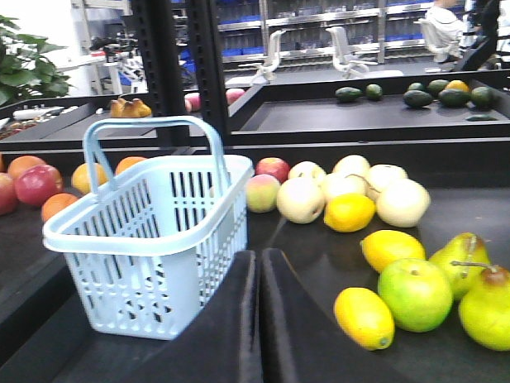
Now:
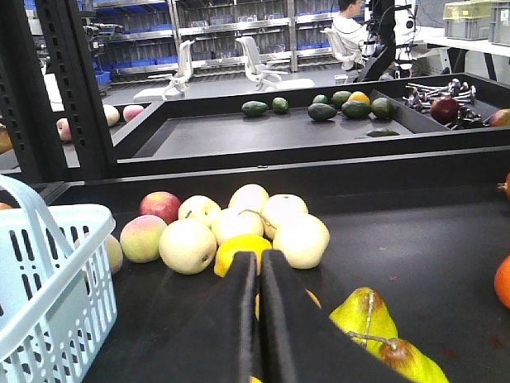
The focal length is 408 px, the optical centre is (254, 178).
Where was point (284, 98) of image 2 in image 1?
[379, 84]
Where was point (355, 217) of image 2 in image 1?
[451, 191]
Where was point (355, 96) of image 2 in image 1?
[454, 84]
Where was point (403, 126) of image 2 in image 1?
[504, 115]
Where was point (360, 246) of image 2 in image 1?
[457, 214]
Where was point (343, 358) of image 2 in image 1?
on the gripper
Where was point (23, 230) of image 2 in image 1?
[180, 172]
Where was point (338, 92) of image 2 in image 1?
[435, 80]
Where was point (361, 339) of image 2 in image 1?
[464, 266]
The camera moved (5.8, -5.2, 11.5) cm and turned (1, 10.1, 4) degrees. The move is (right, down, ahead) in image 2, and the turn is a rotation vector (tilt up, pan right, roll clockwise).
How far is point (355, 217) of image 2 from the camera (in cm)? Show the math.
Same point in image 1: (451, 191)
Lens distortion: small
Without the rotation = (451, 191) rotated by (-1, -10.1, -4) degrees = (369, 187)
Shift in y = 187 - 217 = -30 px
Pixels from centre = 187 - 178 = 9 px
Depth = (focal length * move down - pixels from centre * move ahead) / shift = (408 * (-5.2) - 9 * 11.5) / (-30) = (-2121.6 - 103.5) / (-30) = -2225.1 / (-30) = 74.2 cm
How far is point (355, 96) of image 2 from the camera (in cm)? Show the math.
Same point in image 1: (454, 84)
Lens distortion: small
Without the rotation = (454, 84) rotated by (-1, -10.1, -4) degrees = (364, 87)
Shift in x = 364 - 355 = 9 px, too small to triangulate
Depth: about 140.2 cm
